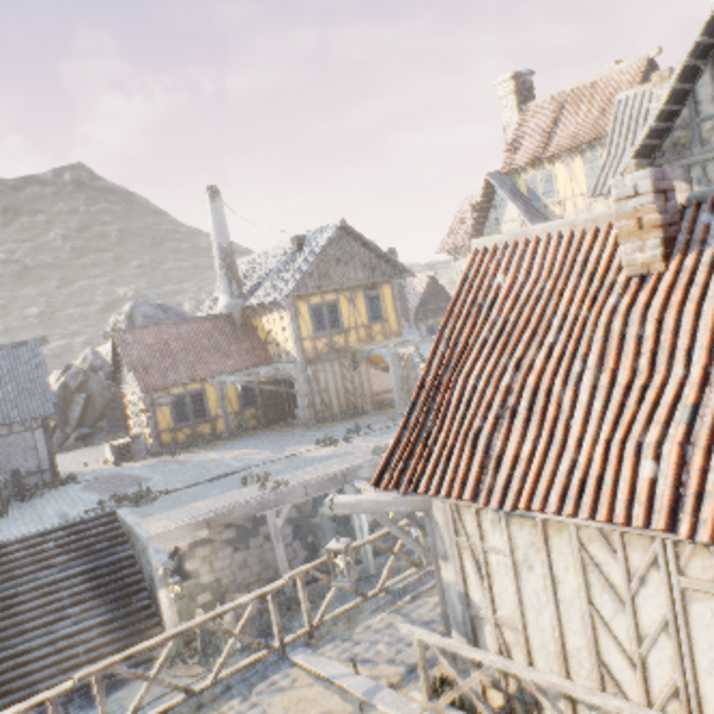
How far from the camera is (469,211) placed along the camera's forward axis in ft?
126

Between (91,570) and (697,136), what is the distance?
19.4 metres

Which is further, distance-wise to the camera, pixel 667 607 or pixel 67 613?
pixel 67 613

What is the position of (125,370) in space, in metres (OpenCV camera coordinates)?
(-11.25, 0.68, 32.64)

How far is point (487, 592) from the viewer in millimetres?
8345

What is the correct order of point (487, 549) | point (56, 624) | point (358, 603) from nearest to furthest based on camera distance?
point (487, 549), point (358, 603), point (56, 624)

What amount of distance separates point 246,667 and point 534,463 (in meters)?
5.99

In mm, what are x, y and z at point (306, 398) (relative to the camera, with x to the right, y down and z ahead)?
(-2390, 1892, 31090)

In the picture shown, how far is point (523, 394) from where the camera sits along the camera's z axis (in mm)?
8581

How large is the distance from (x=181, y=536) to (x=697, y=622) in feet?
50.5

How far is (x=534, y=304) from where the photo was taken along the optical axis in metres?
9.33

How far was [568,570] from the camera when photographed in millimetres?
7453

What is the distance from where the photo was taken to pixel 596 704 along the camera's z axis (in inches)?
279

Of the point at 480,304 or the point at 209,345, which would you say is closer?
the point at 480,304

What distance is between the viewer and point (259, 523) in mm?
20684

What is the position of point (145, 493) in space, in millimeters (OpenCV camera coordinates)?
(-7375, 4707, 23482)

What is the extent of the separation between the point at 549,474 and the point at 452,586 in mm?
2216

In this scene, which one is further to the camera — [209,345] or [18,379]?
[209,345]

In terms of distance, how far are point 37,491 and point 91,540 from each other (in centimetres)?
767

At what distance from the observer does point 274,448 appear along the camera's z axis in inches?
1093

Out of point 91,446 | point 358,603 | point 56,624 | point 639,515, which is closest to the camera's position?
point 639,515

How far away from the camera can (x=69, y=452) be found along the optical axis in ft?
117

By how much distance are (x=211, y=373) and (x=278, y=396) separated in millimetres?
3412
